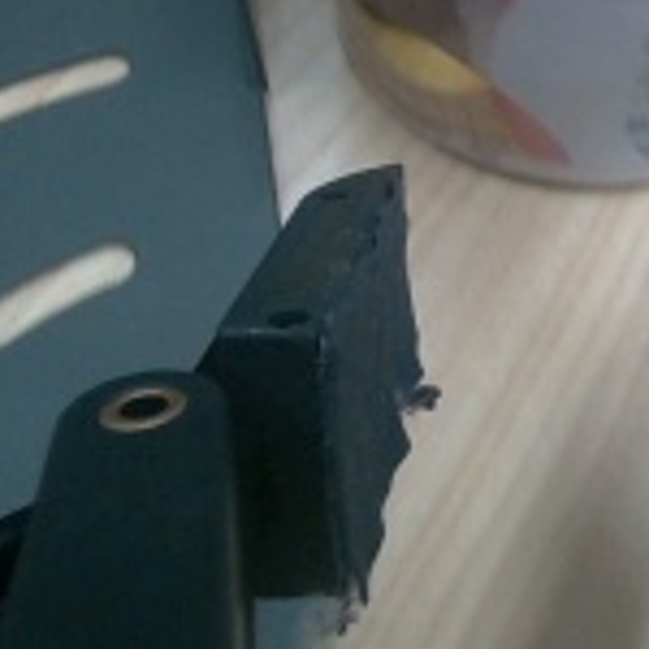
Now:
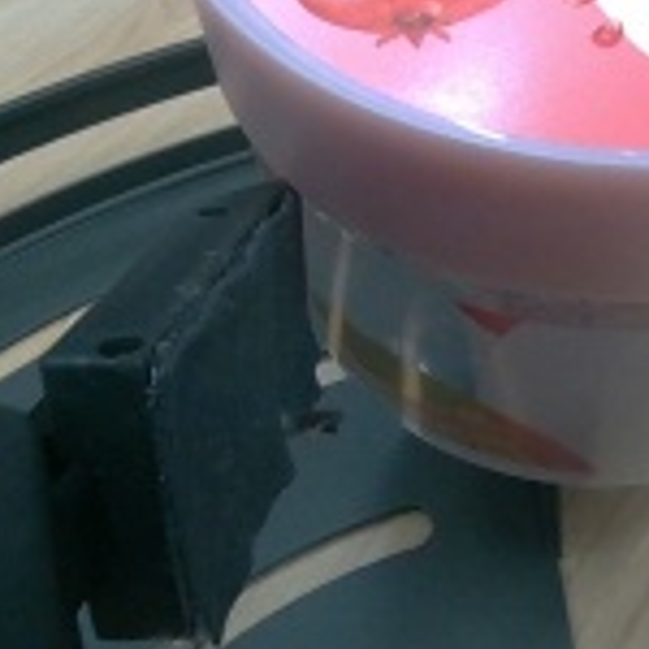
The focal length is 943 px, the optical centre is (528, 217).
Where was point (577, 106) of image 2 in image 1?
moved
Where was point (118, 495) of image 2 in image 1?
on the gripper
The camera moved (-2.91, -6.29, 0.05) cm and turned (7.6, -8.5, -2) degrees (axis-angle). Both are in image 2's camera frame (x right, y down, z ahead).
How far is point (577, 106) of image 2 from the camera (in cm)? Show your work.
Match in image 1: it moved, so can't triangulate
Depth ≈ 7.2 cm
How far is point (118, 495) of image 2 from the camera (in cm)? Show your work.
Match in image 1: it moves with the camera, so can't triangulate
Depth ≈ 6.9 cm
